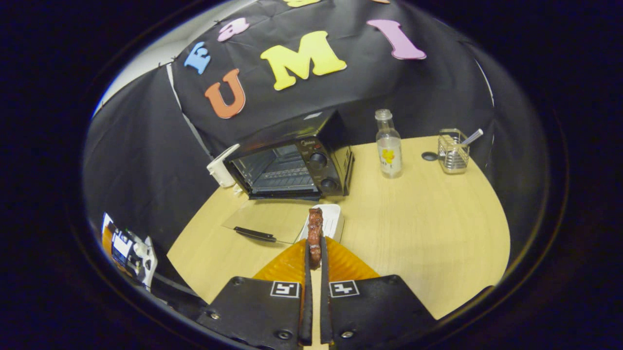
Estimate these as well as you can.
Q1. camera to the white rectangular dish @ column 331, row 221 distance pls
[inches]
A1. 11.4 in

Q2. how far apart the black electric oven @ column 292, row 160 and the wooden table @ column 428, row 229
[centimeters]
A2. 50.5 cm

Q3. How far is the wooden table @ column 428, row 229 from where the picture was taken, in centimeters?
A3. 22.5 cm

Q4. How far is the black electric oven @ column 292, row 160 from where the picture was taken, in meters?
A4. 0.585 m

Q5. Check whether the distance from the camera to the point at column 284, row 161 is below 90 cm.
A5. Yep

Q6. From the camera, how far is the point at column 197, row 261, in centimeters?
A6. 35.6 cm

